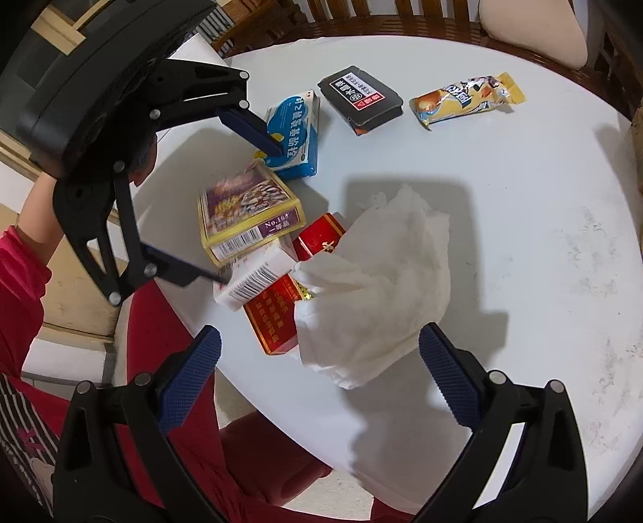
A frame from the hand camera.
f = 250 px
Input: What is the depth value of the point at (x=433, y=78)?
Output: 19.5 centimeters
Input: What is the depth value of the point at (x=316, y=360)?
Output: 12.9 centimeters
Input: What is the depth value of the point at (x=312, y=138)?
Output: 20.9 centimeters
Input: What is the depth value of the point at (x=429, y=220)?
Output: 14.2 centimeters
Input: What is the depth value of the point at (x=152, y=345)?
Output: 32.8 centimeters
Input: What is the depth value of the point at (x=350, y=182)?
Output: 19.6 centimeters
